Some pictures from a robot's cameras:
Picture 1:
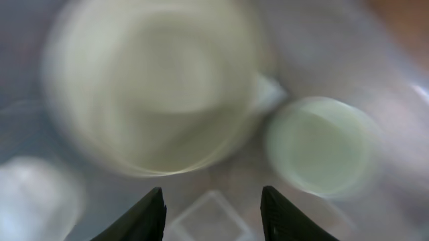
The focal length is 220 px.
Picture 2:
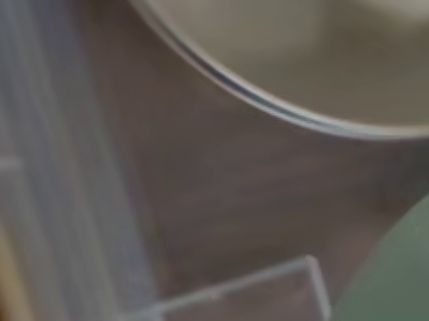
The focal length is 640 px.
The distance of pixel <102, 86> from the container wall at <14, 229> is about seven centimetres.
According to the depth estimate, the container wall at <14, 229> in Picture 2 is twenty-seven centimetres from the camera.
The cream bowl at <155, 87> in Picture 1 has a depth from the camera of twenty-six centimetres.
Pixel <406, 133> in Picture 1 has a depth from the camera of twenty-eight centimetres.
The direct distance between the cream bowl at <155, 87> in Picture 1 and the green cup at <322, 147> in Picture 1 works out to twenty-two centimetres.
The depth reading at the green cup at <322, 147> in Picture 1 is twenty-eight centimetres.
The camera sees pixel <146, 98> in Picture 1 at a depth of twenty-six centimetres.
